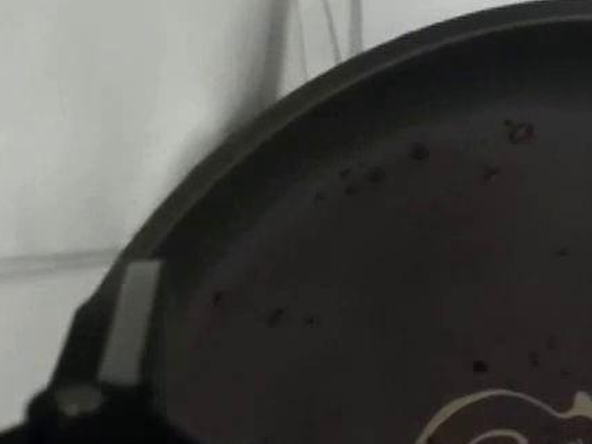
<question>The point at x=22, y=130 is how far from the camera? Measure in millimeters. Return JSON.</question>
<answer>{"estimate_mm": 280}</answer>
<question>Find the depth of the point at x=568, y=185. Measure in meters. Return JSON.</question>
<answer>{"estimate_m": 0.319}</answer>
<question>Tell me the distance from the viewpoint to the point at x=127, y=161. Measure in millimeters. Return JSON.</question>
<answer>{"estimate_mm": 287}</answer>
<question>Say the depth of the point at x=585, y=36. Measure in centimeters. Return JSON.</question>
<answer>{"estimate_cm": 28.4}</answer>
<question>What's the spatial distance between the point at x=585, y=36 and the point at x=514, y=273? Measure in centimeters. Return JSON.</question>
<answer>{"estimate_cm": 8.0}</answer>
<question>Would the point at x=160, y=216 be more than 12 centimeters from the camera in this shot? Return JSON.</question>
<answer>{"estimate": true}</answer>
